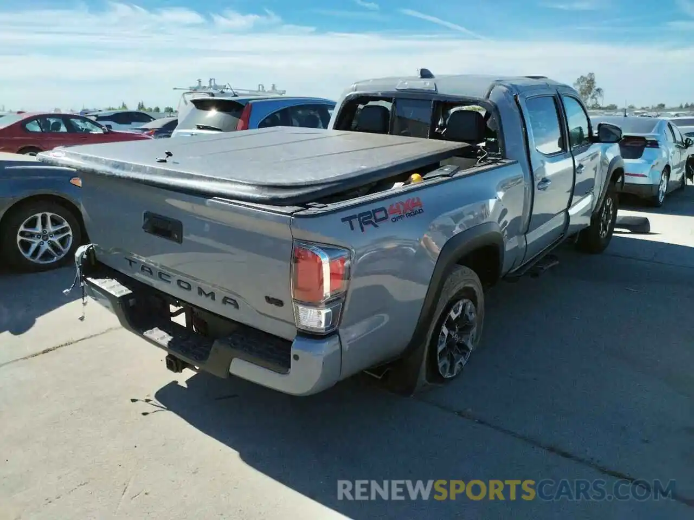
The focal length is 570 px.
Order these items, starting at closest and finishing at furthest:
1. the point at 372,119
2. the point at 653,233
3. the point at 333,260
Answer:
the point at 333,260 → the point at 372,119 → the point at 653,233

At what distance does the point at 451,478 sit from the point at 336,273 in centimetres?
125

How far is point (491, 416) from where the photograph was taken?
3.42 metres

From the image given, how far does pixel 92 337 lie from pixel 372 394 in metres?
2.24

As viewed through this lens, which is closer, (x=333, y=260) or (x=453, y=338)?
(x=333, y=260)

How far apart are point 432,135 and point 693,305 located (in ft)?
9.57

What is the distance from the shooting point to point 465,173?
3479 mm

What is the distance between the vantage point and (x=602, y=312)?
503 centimetres

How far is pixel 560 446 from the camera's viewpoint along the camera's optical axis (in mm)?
3137

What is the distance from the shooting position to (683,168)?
11453 millimetres

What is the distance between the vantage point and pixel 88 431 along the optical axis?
3.21 meters

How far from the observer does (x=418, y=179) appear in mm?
3453

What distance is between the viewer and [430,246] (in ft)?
9.95

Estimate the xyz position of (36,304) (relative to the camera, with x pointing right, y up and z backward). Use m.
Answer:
(-2.69, -0.38, -4.97)

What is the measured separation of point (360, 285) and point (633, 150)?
884cm

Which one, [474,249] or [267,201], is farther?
[474,249]

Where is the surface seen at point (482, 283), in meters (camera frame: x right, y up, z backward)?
(0.99, -0.17, -4.19)

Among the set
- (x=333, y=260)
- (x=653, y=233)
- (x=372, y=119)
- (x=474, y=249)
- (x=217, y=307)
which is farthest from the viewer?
(x=653, y=233)

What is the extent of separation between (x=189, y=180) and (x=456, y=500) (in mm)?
2022

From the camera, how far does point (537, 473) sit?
9.60 ft

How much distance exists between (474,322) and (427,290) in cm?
87

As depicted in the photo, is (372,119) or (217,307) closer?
(217,307)

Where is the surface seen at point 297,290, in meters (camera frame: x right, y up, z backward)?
(-0.21, -0.13, -2.51)
